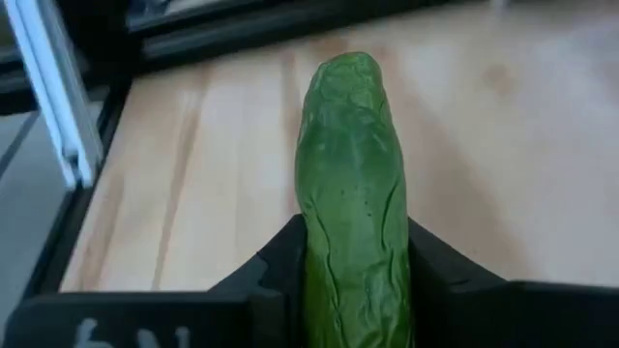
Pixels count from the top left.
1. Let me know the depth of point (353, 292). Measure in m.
0.071 meters
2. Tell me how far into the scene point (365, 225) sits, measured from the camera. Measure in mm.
76 millimeters
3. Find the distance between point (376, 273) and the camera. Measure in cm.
7.1 centimeters
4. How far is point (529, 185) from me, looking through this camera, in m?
0.170 meters
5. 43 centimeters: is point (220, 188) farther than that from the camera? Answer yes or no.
no
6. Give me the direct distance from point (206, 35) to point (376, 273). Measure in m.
0.301 meters
